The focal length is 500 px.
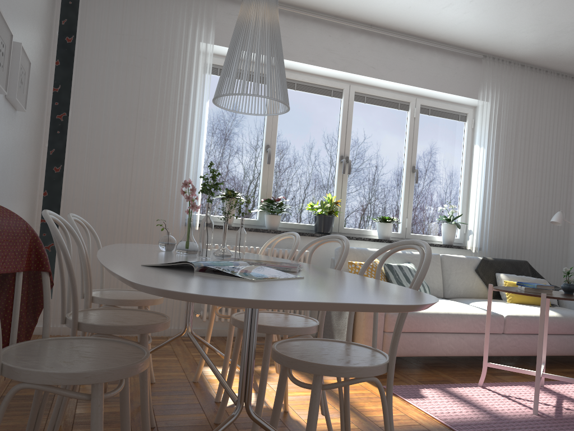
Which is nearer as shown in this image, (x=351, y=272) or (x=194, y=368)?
(x=194, y=368)

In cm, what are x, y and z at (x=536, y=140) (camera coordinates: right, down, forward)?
(264, -88, 526)

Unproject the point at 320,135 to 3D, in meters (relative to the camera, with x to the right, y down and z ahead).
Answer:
(0.33, -0.86, 4.80)

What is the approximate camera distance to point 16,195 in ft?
9.40

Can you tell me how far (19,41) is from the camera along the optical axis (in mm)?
2580

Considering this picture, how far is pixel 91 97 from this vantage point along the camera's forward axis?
150 inches

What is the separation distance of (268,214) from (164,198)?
36.4 inches

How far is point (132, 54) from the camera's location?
12.7ft

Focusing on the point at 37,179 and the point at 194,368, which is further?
the point at 37,179

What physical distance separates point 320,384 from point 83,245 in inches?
57.8

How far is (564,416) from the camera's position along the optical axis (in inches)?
110

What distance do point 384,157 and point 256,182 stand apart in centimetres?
138

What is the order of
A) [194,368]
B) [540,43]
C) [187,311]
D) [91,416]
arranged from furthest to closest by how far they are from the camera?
[540,43]
[194,368]
[187,311]
[91,416]

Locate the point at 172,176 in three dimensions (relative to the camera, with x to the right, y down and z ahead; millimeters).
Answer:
(-917, -383, 3995)

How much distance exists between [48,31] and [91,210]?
1302 millimetres

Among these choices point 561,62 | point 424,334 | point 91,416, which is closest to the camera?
point 91,416

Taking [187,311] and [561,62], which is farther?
[561,62]

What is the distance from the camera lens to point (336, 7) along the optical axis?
4330 mm

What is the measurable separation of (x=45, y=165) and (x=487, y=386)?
11.6 feet

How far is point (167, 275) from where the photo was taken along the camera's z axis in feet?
4.04

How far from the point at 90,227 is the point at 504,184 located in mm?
4102

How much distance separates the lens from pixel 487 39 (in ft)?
15.5

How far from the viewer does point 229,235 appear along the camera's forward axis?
424cm
